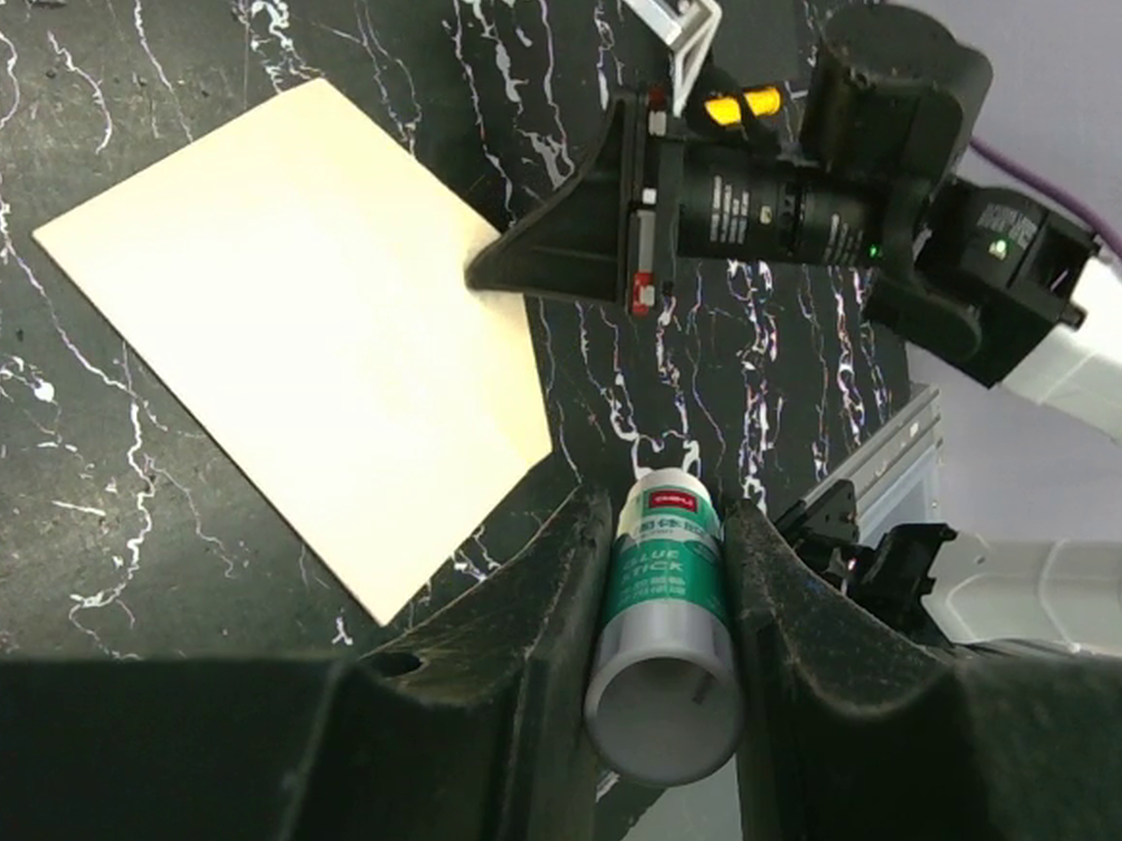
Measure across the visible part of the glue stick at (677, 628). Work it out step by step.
True size ≈ 1.6 cm
Edge pixels: (603, 628), (728, 628)
Size in pixels = 728 - 603 = 125 px
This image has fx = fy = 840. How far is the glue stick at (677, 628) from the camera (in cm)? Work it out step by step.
Depth = focal length × true size / size in pixels = 840 × 1.6 / 125 = 10.8 cm
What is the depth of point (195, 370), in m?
0.330
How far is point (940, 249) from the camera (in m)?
0.370
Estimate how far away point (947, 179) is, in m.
0.382
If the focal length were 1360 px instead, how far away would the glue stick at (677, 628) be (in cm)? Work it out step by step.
Depth = focal length × true size / size in pixels = 1360 × 1.6 / 125 = 17.4 cm
